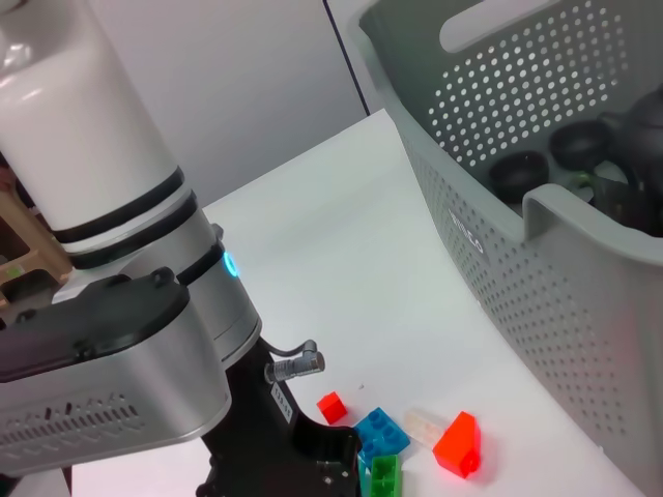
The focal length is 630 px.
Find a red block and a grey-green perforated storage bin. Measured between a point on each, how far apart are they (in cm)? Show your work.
Red block: pixel (332, 406), depth ~ 42.4 cm
Grey-green perforated storage bin: pixel (539, 260), depth ~ 26.7 cm
Gap across the image ~ 13.4 cm
Depth gap = 42.4 - 26.7 = 15.7 cm
Straight-line distance = sqrt(gap across the image**2 + depth gap**2) = sqrt(13.4**2 + 15.7**2) = 20.6 cm
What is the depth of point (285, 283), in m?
0.58
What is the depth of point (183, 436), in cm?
20.5
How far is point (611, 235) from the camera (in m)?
0.20
